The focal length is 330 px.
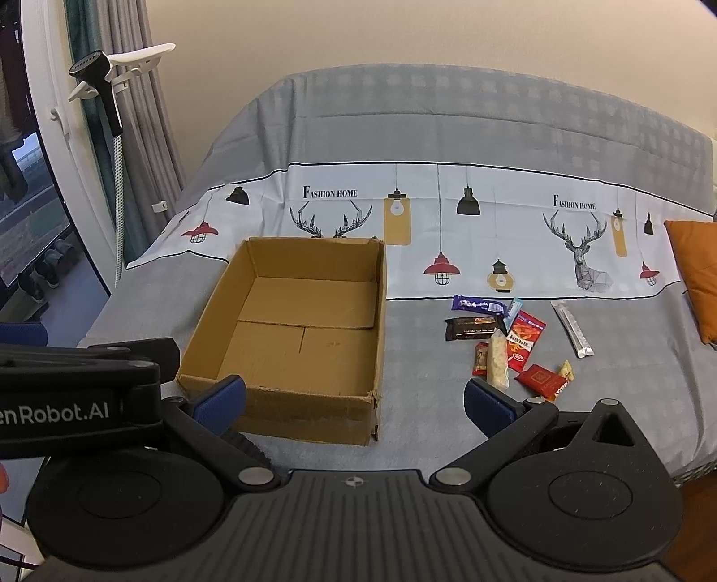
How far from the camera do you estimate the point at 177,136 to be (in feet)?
3.151

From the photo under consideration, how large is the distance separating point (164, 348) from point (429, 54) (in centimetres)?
93.5

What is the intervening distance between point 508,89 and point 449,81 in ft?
0.492

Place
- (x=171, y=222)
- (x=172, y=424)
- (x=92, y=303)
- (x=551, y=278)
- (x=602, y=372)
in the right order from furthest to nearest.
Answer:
(x=92, y=303) > (x=171, y=222) > (x=551, y=278) > (x=602, y=372) > (x=172, y=424)

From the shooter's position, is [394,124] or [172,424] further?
[394,124]

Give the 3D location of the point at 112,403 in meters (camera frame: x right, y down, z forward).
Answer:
(-0.069, 0.029, 0.072)

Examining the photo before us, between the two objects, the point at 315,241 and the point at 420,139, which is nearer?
the point at 315,241

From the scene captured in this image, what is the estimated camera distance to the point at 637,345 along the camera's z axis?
531 mm

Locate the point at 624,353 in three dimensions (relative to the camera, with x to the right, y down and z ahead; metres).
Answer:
(0.549, 0.105, 0.526)

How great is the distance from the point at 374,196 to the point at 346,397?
0.494m

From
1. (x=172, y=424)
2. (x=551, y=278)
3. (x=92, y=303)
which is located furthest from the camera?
(x=92, y=303)

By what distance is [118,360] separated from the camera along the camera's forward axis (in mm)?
83

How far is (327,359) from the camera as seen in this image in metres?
0.553

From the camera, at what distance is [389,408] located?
1.672 feet

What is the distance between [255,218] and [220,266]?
18.2 cm

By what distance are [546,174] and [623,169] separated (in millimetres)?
265

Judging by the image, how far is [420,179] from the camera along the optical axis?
715mm

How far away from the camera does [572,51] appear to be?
1.920ft

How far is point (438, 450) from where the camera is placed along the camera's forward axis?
448 mm

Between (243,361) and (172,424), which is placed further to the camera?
(243,361)

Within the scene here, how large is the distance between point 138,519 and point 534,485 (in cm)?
7.1

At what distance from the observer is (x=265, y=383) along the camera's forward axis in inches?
20.28

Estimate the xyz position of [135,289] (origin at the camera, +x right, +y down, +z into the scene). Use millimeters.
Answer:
(-391, -22, 492)
